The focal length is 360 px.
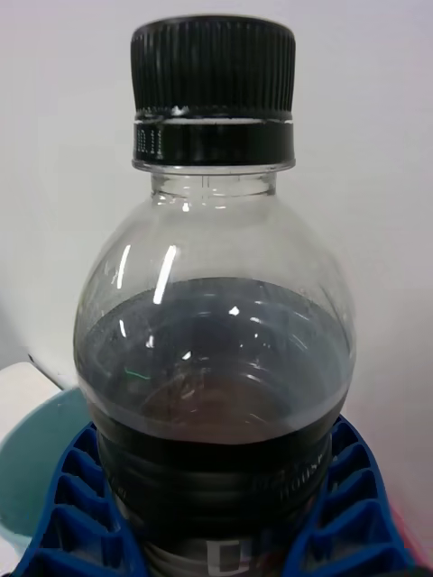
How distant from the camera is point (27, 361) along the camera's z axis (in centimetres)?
85.8

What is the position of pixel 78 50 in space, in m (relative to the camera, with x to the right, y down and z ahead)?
(-0.111, -0.200, 0.291)

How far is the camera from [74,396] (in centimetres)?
34.9

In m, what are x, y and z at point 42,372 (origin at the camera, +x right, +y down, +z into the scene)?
(-0.388, 0.187, 0.805)

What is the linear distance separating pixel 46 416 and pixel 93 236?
192 millimetres

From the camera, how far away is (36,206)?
47.6 cm

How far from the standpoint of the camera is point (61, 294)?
1.757ft

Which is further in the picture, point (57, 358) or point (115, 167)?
point (57, 358)

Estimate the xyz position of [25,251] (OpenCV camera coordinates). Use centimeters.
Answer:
(-30.4, -6.5, 57.2)

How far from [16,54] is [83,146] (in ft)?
0.431

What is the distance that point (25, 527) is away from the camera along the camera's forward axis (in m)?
0.241

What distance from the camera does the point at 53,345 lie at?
662 mm

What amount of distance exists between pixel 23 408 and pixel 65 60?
0.624 metres

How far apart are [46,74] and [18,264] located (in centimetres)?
37.1

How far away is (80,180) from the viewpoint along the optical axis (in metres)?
0.368

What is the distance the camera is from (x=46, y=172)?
41.7 centimetres

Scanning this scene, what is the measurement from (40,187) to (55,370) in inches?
16.72

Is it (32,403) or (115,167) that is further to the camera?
(32,403)

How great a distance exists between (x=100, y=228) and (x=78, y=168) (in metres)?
0.064

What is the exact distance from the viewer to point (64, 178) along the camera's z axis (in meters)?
0.391
